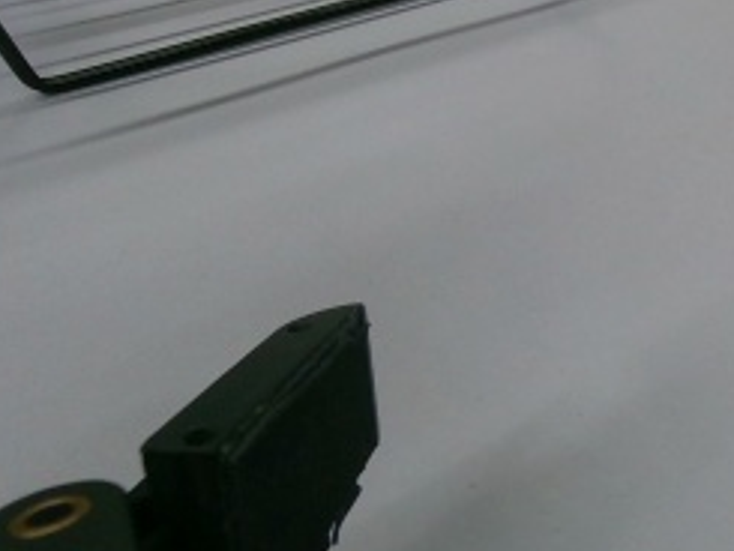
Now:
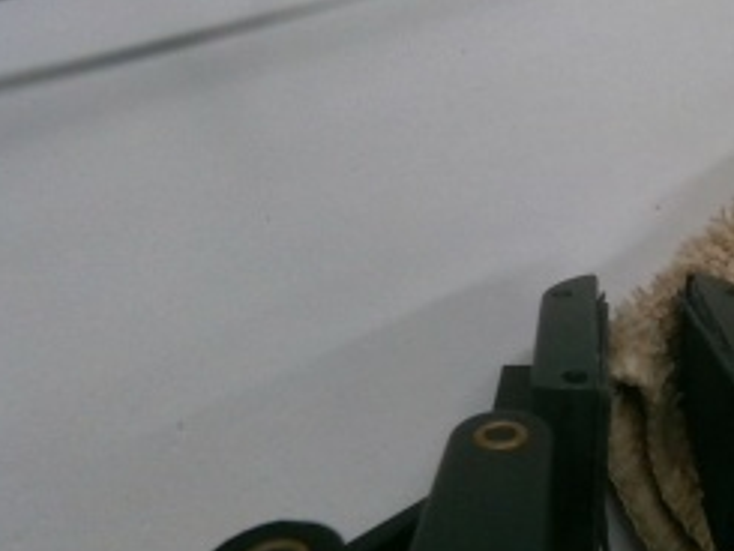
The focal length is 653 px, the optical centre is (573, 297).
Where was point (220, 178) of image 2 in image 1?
[593, 53]
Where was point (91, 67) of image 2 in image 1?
[518, 15]
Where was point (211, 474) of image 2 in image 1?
[635, 152]
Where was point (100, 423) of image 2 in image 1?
[581, 135]
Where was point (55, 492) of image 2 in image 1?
[574, 156]
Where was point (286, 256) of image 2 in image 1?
[635, 80]
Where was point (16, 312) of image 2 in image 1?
[530, 100]
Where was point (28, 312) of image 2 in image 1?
[534, 99]
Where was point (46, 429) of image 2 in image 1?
[561, 136]
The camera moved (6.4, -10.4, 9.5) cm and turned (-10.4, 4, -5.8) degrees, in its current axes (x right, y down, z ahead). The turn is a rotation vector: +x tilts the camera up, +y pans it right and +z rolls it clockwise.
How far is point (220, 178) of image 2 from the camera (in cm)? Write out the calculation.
Match in image 1: (593, 53)
Lens distortion: small
With the camera's turn undone = (593, 53) rotated by (10.4, -4, 5.8) degrees = (580, -92)
Parallax in x = 580 − 220 = 360 px
Pixels from centre = 580 − 573 = 7 px
Depth = (focal length × move right − pixels from centre × move ahead) / parallax = (653 × 6.4 − 7 × 9.5) / 360 = (4179.2 − 66.5) / 360 = 4112.7 / 360 = 11.4 cm
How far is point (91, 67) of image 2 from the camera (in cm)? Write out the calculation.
Match in image 1: (518, 15)
Lens distortion: small
With the camera's turn undone = (518, 15) rotated by (10.4, -4, 5.8) degrees = (502, -149)
Parallax in x = 502 − 91 = 411 px
Pixels from centre = 502 − 573 = -71 px
Depth = (focal length × move right − pixels from centre × move ahead) / parallax = (653 × 6.4 − (-71) × 9.5) / 411 = (4179.2 − (-674.5)) / 411 = 4853.7 / 411 = 11.8 cm
